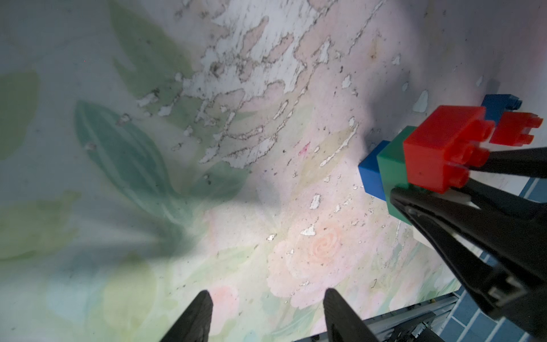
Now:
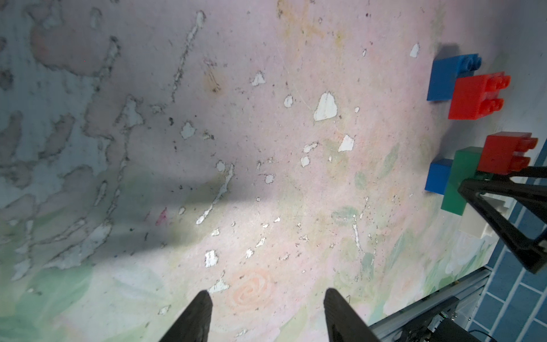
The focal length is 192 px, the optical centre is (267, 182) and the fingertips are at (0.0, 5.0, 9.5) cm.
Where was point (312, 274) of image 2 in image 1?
[363, 247]
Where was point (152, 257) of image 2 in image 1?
[285, 183]
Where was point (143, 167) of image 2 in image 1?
[312, 99]
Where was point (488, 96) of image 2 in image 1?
[525, 130]
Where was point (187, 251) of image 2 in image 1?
[305, 188]
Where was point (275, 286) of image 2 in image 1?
[340, 247]
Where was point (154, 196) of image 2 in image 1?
[308, 128]
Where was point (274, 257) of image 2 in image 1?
[349, 219]
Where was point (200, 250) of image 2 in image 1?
[312, 190]
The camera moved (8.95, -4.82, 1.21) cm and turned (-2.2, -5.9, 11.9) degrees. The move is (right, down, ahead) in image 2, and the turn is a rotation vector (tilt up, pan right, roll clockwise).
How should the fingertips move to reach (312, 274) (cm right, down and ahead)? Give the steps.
In image 1: (363, 247)
Lens distortion: small
Without the rotation = (363, 247) rotated by (2.2, 5.9, -11.9) degrees = (399, 218)
Parallax in x = 399 - 312 = 87 px
Pixels from centre = 399 - 267 = 132 px
Depth = (focal length * move right - pixels from centre * move ahead) / parallax = (192 * 8.95 - 132 * 1.21) / 87 = (1718.4 - 159.72) / 87 = 1558.68 / 87 = 17.9 cm
Right of the camera ~ 4.2 cm
Down from the camera ~ 8.0 cm
Offset = (right, down, depth) - fingertips = (4.2, 8.0, 17.9) - (0.0, 5.0, 9.5) = (4.2, 3.0, 8.4) cm
Would closing now pinch that exact spot? no
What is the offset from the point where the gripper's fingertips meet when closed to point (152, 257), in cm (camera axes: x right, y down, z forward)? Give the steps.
In image 1: (285, 183)
Lens distortion: small
Without the rotation = (285, 183) rotated by (2.2, 5.9, -11.9) degrees = (304, 170)
Parallax in x = 304 - 152 = 152 px
Pixels from centre = 304 - 267 = 37 px
Depth = (focal length * move right - pixels from centre * move ahead) / parallax = (192 * 8.95 - 37 * 1.21) / 152 = (1718.4 - 44.77) / 152 = 1673.63 / 152 = 11.0 cm
Right of the camera ~ -6.5 cm
Down from the camera ~ 4.0 cm
Offset = (right, down, depth) - fingertips = (-6.5, 4.0, 11.0) - (0.0, 5.0, 9.5) = (-6.5, -1.0, 1.5) cm
Would closing now pinch that exact spot? no
